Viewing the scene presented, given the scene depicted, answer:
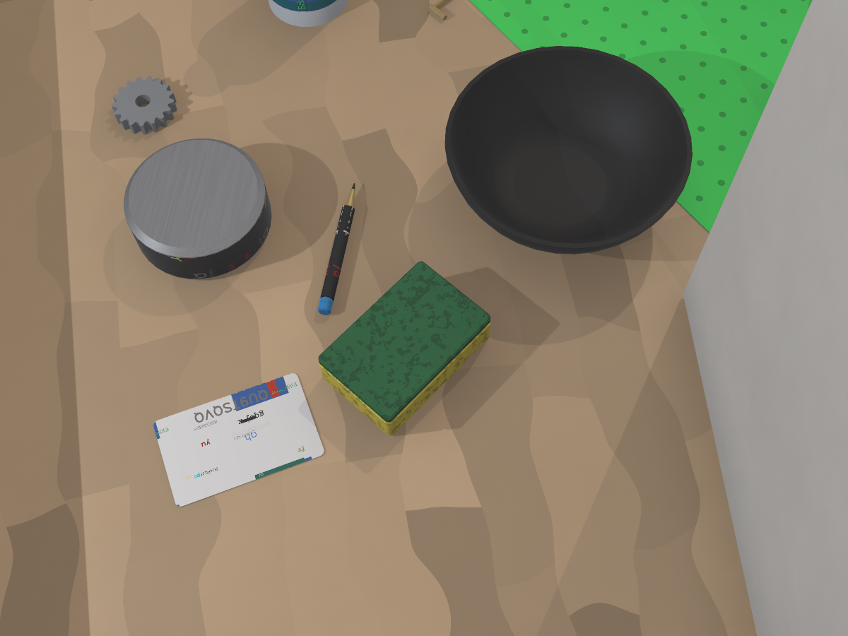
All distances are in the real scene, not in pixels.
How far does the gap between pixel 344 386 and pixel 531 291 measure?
5.15 inches

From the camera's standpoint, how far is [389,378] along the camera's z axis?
575mm

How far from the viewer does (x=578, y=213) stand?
2.129ft

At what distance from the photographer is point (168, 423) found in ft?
1.948

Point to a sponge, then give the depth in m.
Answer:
[405, 347], 0.583 m

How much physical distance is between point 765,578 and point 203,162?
1.291 feet

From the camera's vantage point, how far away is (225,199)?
2.036ft

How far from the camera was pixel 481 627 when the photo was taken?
0.541m

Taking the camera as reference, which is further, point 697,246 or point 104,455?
point 697,246

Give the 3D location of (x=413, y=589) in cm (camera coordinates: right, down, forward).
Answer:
(-0.5, 14.3, 55.1)

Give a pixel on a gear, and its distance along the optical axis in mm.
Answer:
(148,114), 682 mm

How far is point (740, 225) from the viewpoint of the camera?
51.1 centimetres

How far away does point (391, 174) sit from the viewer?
2.195 ft

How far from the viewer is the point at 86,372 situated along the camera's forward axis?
2.001 feet

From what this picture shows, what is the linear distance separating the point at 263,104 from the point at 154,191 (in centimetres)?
11.2

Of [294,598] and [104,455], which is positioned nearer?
[294,598]

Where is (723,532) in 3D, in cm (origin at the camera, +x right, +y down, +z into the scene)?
(16.1, 11.6, 56.2)

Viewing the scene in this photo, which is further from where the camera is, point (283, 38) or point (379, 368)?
point (283, 38)

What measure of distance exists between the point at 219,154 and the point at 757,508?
1.209ft
